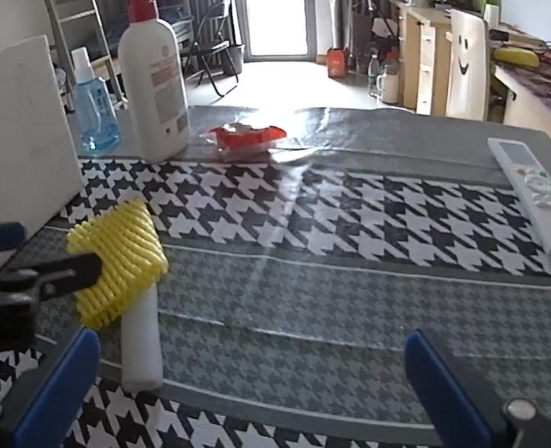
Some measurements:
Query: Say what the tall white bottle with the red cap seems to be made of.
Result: It seems to be made of plastic.
Query: What's the depth of the cylinder seen at column 142, row 344 in this frame in centimetres? A rough figure will do. Use a full sentence.
Result: The depth of the cylinder seen at column 142, row 344 is 19cm.
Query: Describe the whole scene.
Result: A table with a black, white and grey houndstooth covering holds a textured yellow item over a white cylindrical object, along with a white bottle, a clear blue bottle, a red packet and a white remote control. Dark gripper parts show at the edges of the view. Behind the table is a room with a folding chair, wooden furniture and a bright doorway.
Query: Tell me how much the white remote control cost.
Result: Can't tell from the photo.
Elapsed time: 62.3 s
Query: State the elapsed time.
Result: The elapsed time is 62.3 s.
